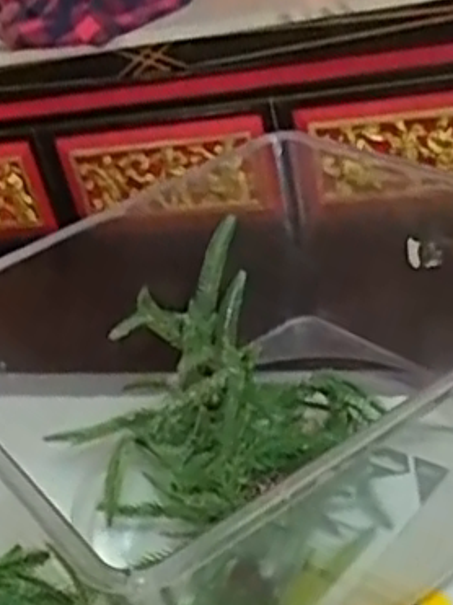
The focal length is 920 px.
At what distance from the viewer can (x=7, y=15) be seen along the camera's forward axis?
102.2 cm

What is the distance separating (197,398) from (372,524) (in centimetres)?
12.7

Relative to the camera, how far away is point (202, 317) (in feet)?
1.97

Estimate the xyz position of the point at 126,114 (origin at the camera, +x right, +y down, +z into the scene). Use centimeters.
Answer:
(-11.1, -20.4, 105.2)

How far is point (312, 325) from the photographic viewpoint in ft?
2.15

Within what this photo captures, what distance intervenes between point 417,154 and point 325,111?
0.344ft

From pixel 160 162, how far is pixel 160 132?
0.105 feet

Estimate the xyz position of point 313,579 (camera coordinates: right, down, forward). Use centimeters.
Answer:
(4.4, 14.0, 45.2)

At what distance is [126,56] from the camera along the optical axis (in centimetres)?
99.3

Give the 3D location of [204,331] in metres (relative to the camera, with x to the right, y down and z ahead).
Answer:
(-0.014, 0.020, 0.596)

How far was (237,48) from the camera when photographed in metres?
0.97

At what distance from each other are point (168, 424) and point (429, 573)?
183 mm

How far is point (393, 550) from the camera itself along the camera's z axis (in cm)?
46.6

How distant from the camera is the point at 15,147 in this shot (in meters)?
1.10

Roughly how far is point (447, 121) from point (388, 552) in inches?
23.13

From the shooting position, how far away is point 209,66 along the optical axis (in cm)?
98.9

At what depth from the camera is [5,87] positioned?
3.518 feet

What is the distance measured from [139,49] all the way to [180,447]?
0.55m
